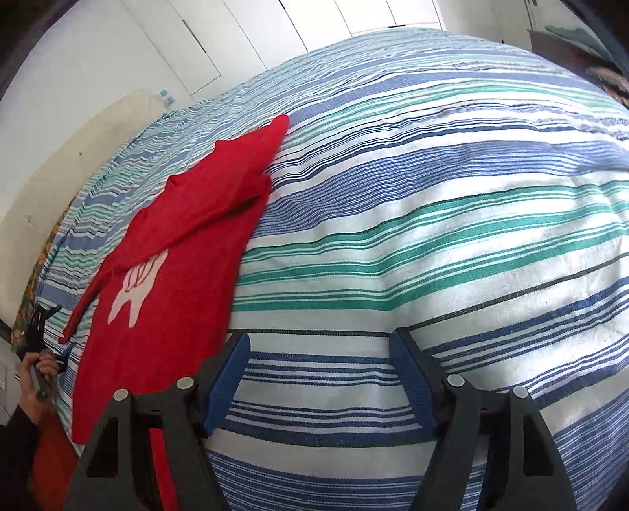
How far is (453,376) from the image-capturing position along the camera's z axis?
7.2 cm

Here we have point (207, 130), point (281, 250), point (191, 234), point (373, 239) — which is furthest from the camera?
point (207, 130)

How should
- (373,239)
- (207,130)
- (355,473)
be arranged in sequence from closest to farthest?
1. (355,473)
2. (373,239)
3. (207,130)

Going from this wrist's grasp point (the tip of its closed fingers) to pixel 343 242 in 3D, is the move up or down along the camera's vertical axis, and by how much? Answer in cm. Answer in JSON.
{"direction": "up", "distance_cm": 5.3}

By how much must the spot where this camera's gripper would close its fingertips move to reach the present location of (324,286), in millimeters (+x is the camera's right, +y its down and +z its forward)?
(3, -27, 6)

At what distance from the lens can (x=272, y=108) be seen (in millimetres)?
412

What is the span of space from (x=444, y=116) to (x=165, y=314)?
32.0 cm

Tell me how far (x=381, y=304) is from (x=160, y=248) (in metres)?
0.28

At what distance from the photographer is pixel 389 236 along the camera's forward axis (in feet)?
0.45

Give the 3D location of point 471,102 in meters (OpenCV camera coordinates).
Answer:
(0.171, -0.186, 0.179)

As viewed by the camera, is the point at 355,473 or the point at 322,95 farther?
the point at 322,95

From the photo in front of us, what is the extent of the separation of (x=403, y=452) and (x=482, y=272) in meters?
0.09

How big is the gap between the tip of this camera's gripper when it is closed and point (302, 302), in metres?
0.02

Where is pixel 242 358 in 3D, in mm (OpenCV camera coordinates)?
(-33, 40, 99)

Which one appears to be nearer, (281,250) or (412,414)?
(412,414)

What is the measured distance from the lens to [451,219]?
0.12 meters

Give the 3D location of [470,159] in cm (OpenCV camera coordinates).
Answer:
(11.6, -8.3, 14.2)

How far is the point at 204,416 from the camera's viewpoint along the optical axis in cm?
6.1

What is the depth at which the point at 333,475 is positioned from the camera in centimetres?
7.5

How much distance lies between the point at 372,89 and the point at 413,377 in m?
0.36

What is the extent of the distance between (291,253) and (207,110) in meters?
1.25

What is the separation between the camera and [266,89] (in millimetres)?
632

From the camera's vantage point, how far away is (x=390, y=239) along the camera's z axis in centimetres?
13.5

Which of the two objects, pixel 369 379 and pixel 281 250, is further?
pixel 281 250

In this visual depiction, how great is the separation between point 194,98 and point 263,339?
253.6 centimetres

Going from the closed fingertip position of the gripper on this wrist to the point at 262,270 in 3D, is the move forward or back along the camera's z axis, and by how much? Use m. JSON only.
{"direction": "forward", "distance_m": 0.036}

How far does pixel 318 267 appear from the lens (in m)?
0.14
